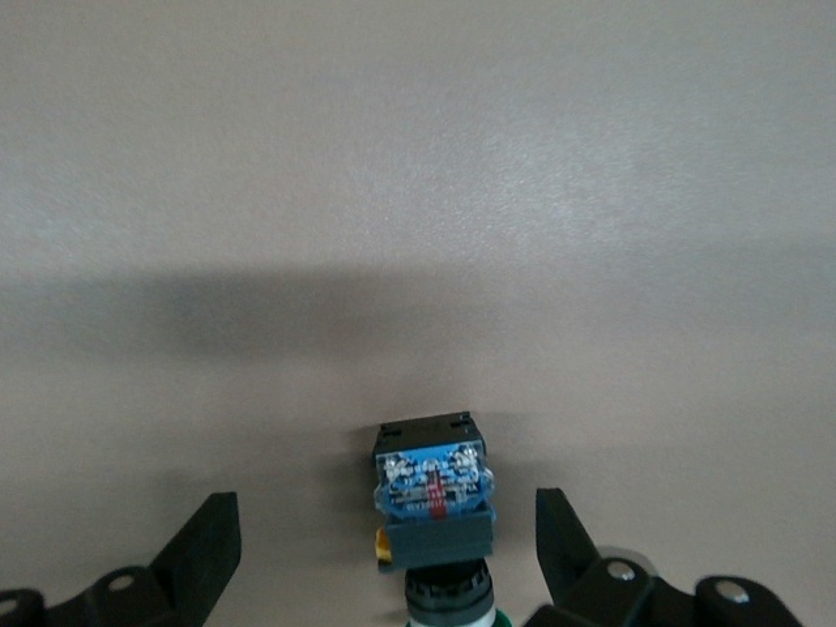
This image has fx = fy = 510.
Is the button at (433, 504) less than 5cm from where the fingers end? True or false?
true

